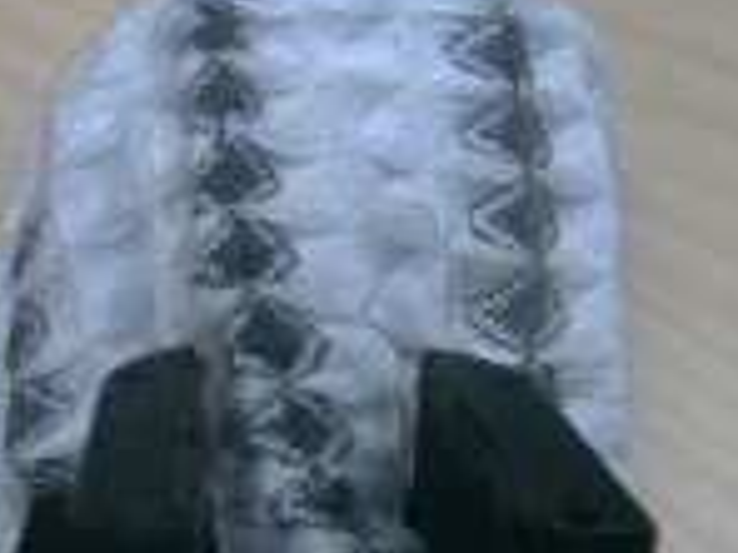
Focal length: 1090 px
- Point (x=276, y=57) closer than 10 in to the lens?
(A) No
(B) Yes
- (B)
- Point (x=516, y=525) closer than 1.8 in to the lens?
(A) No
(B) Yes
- (A)
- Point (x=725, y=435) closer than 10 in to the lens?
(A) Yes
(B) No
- (A)
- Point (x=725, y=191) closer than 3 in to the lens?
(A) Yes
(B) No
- (B)
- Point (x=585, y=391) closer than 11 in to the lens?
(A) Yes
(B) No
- (A)
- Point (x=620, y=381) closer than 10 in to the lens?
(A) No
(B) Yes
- (B)
